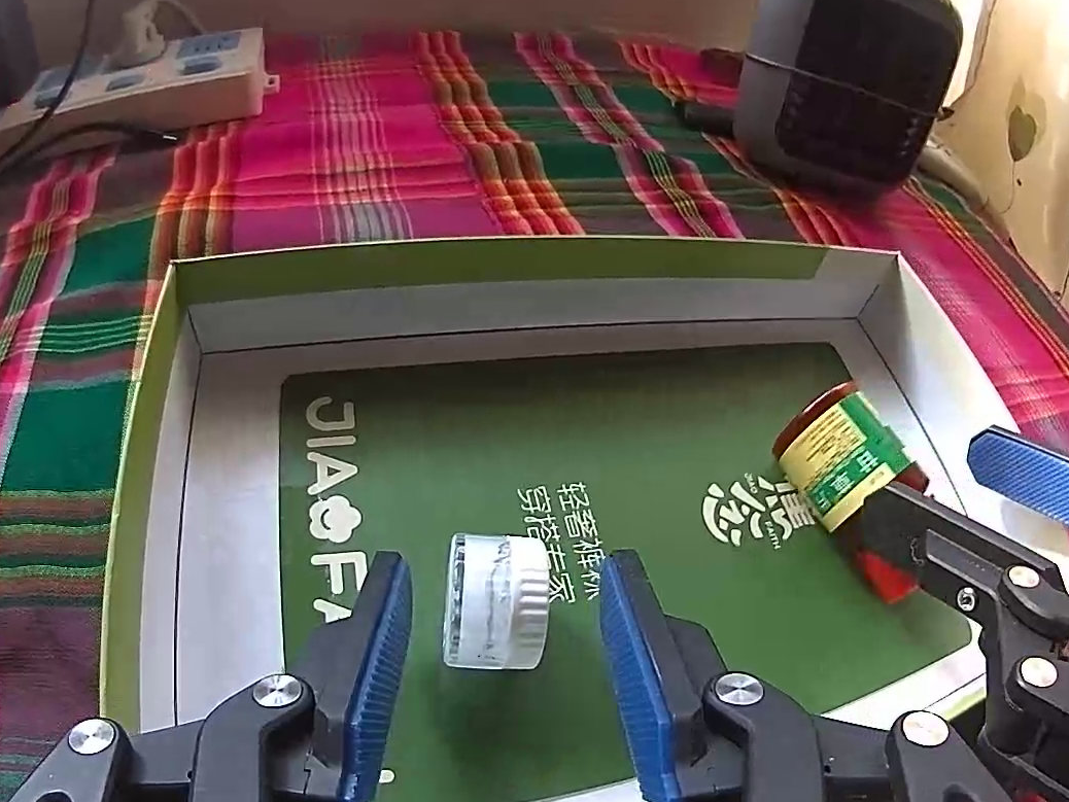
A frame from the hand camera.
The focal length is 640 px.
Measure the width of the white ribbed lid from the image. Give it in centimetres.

2.0cm

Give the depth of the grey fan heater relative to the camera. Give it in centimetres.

24.2cm

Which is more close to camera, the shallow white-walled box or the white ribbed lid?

the white ribbed lid

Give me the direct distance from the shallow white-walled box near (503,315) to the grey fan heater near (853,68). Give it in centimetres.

22.7cm

